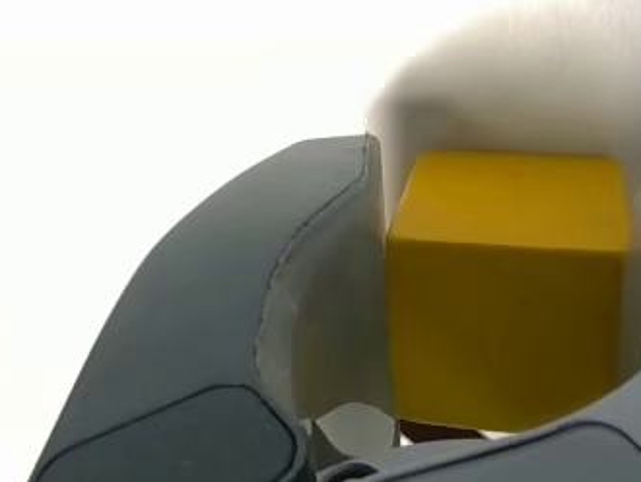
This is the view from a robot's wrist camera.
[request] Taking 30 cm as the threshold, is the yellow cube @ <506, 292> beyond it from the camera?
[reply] No
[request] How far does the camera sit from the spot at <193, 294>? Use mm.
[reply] ~92 mm
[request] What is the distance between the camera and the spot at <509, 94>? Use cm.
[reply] ~14.8 cm
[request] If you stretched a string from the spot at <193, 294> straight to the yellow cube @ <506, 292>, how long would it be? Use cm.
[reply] ~5.4 cm
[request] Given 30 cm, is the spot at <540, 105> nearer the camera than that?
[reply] Yes
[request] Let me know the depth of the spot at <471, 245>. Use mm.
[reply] ~121 mm
